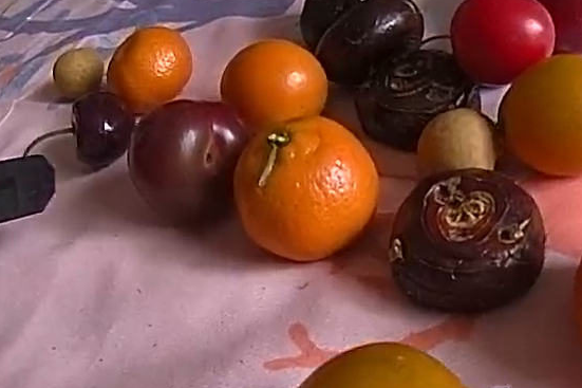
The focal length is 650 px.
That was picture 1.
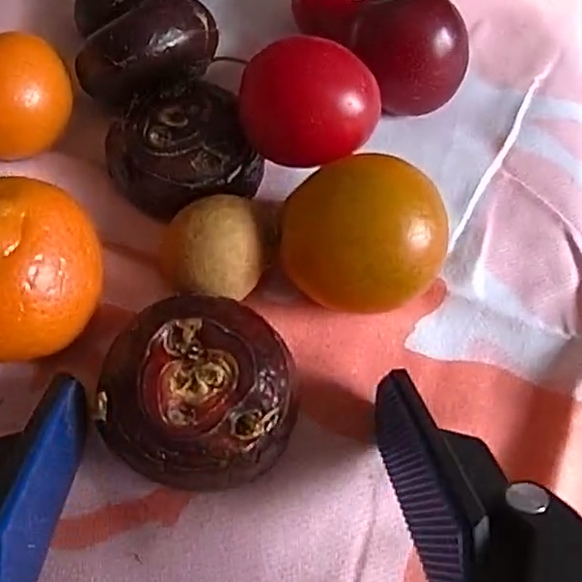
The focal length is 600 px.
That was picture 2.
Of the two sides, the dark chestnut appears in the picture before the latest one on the right.
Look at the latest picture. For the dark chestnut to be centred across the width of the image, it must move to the right.
